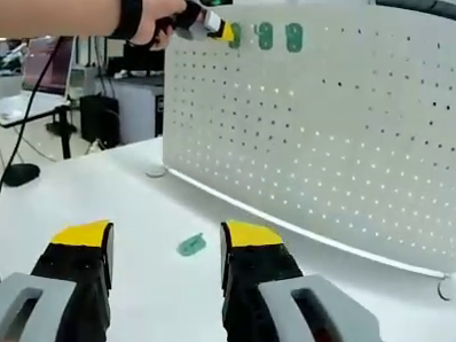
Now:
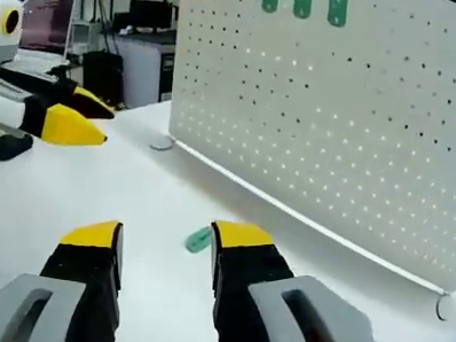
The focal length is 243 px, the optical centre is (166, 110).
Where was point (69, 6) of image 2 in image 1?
[68, 51]
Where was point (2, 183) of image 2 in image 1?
[13, 205]
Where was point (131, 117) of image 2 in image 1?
[127, 151]
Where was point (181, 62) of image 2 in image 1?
[169, 98]
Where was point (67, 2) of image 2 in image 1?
[66, 48]
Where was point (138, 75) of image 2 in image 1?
[134, 117]
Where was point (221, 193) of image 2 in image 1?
[212, 210]
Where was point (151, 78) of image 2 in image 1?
[146, 118]
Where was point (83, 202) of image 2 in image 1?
[86, 221]
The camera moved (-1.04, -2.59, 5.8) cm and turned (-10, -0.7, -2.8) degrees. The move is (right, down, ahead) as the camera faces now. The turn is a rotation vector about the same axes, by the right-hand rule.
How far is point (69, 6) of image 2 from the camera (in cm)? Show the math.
Match in image 1: (68, 51)
Lens distortion: too large to triangulate
Depth by eye ~ 65.5 cm
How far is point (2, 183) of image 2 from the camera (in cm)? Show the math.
Match in image 1: (13, 205)
Lens distortion: too large to triangulate
Depth by eye ~ 34.6 cm
